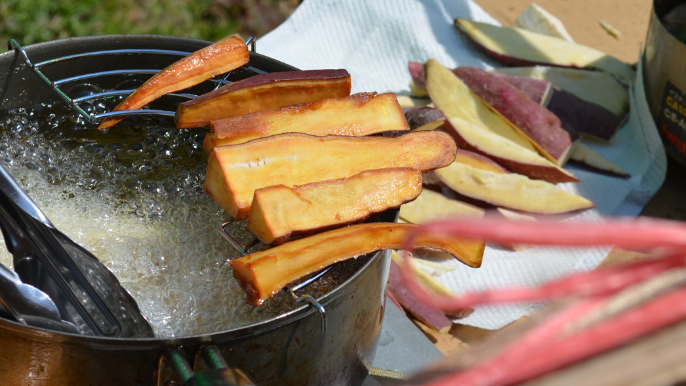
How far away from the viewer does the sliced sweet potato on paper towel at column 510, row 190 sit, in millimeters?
585
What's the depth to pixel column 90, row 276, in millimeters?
365
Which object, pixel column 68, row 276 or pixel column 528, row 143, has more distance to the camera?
pixel column 528, row 143
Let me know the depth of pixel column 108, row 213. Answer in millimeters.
437
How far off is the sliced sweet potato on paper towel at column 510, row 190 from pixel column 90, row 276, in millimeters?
308
